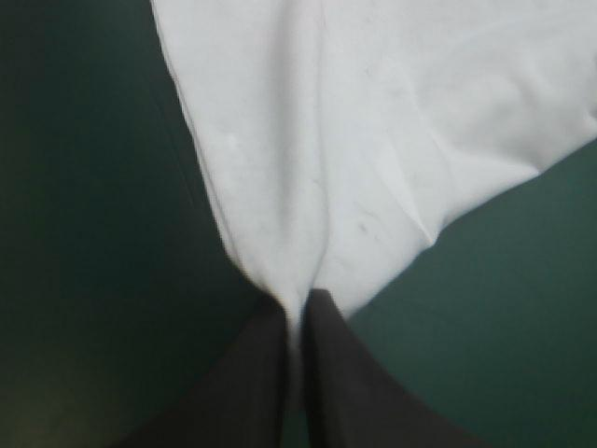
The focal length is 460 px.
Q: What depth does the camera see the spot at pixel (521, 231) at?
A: The depth is 9.4 in.
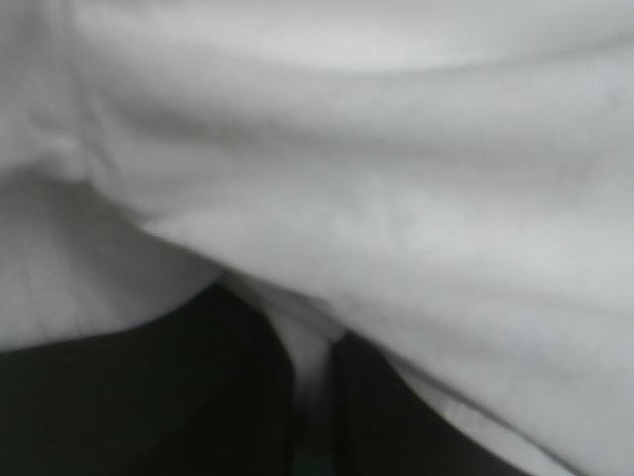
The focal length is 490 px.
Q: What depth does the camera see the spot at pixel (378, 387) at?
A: The depth is 3.2 in.
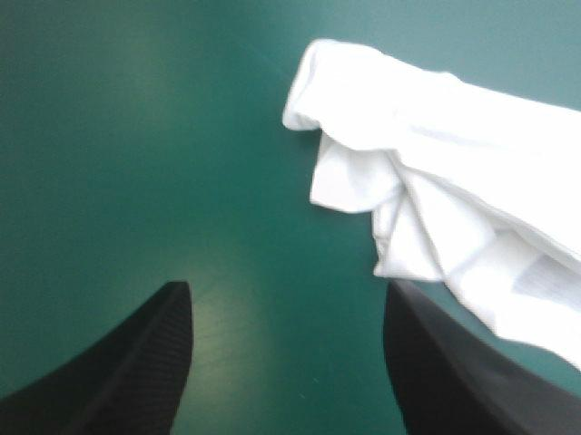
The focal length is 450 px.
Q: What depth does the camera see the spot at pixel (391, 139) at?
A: The depth is 9.9 in.
